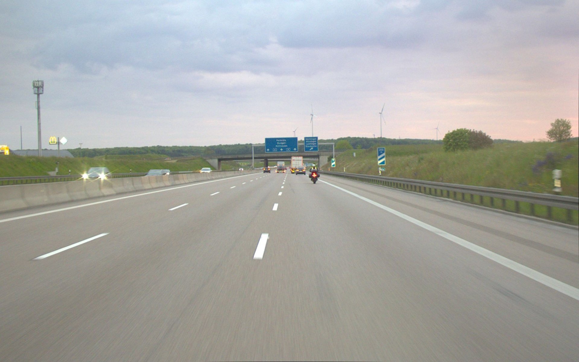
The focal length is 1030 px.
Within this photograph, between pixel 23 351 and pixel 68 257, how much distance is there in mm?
8027

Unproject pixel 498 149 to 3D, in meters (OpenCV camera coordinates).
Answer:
(11.69, -1.51, 57.34)

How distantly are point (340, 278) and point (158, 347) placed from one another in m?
5.48

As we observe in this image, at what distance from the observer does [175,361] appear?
7.85 meters

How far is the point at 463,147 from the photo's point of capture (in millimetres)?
74694

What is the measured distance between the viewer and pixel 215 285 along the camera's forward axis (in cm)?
1266

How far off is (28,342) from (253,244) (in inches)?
403

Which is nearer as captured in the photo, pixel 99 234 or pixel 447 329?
pixel 447 329

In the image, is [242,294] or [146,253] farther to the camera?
[146,253]

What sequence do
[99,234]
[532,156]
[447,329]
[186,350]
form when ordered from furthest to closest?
[532,156] > [99,234] > [447,329] > [186,350]

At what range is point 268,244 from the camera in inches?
735

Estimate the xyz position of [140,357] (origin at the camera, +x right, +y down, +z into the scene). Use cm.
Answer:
(-113, 138, 795)

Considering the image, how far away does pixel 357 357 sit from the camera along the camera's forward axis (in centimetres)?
809

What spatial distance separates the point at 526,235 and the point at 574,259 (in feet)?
17.4

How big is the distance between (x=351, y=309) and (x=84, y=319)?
8.91 ft

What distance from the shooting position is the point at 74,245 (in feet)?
60.8

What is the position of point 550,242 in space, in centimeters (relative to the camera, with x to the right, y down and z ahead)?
(497, 123, 1954)

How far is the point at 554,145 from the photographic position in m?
46.0

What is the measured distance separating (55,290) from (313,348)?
488 cm

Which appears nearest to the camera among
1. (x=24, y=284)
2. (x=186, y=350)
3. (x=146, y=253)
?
(x=186, y=350)

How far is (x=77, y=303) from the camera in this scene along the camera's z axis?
35.9 feet

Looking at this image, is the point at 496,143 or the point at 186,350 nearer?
the point at 186,350

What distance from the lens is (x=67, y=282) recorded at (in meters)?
13.1
